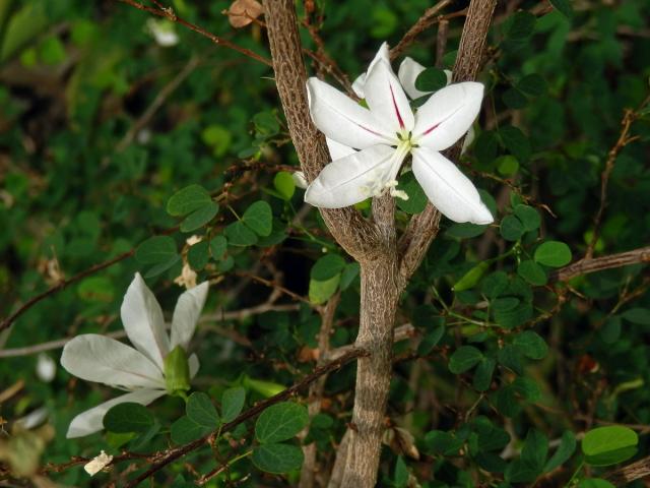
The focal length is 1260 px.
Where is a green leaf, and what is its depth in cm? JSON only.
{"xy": [609, 444], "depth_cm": 42.1}
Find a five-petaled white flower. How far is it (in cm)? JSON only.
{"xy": [392, 142], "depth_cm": 38.2}
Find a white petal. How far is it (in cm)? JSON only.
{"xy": [110, 363], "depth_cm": 43.7}
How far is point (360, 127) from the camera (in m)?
0.380
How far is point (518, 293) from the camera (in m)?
0.448
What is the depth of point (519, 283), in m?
0.448
